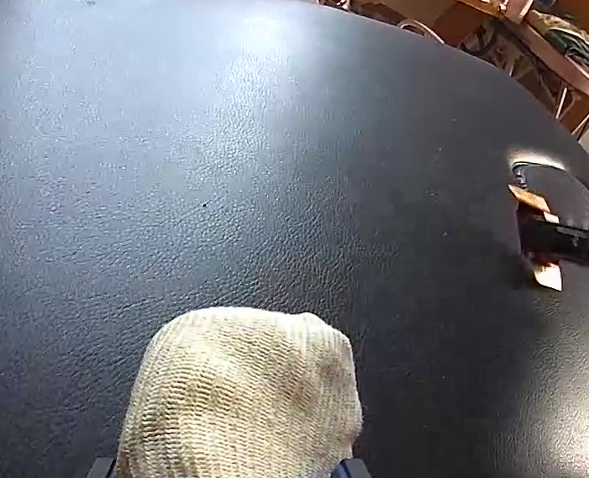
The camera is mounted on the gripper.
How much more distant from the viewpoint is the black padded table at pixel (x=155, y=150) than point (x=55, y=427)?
9.9 centimetres.
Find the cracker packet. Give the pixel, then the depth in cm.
I don't see any cracker packet in this image.
